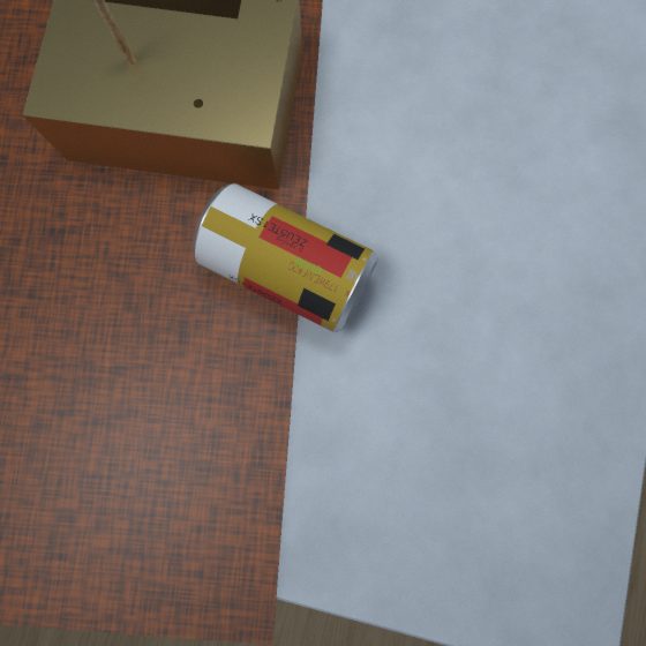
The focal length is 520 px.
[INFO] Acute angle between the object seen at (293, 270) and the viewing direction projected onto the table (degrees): 63
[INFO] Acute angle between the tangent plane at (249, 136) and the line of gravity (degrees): 90
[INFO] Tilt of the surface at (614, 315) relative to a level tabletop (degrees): 0
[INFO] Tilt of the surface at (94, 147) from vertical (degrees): 0
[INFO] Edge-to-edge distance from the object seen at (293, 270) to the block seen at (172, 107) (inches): 0.7
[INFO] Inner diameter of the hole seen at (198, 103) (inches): 0.3
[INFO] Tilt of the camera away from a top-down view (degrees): 10
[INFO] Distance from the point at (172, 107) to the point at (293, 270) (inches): 5.8
